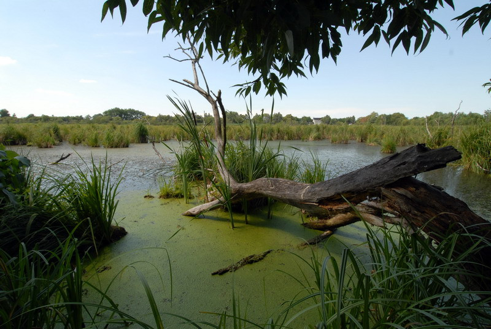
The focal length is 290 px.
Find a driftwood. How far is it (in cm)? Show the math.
Location: (242, 263)
Edge pixels: (212, 274), (272, 250)
Span in pixels = √((272 − 212)² + (274 − 250)²) = 65 px
Physical span ≈ 59.5 cm
Depth = focal length × physical span ÷ span in pixels = 290 × 59.5 ÷ 65 = 265.5 cm
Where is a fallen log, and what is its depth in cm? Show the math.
Location: (340, 186)
Edge pixels: (183, 213), (460, 156)
Span in pixels = √((460 − 183)² + (213 − 156)²) = 283 px
Physical span ≈ 236.9 cm
Depth = focal length × physical span ÷ span in pixels = 290 × 236.9 ÷ 283 = 242.8 cm
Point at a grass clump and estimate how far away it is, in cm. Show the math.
Location: (96, 199)
Edge pixels: (91, 158), (103, 243)
Span in pixels = √((103 − 91)² + (243 − 158)²) = 86 px
Physical span ≈ 84.7 cm
Depth = focal length × physical span ÷ span in pixels = 290 × 84.7 ÷ 86 = 285.6 cm
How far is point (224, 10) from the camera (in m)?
1.567
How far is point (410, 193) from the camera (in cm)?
202.1
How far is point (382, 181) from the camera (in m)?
2.126
